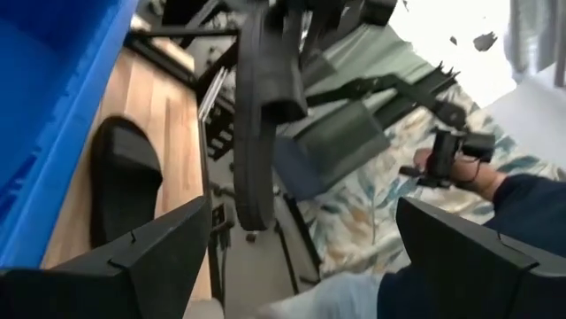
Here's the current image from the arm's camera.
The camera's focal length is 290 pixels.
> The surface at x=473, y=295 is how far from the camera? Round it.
~7 cm.
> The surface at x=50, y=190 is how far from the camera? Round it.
~20 cm.
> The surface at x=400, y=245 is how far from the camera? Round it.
~221 cm.
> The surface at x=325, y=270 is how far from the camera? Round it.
~239 cm.
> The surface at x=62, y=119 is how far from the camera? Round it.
~23 cm.
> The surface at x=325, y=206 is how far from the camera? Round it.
~248 cm.
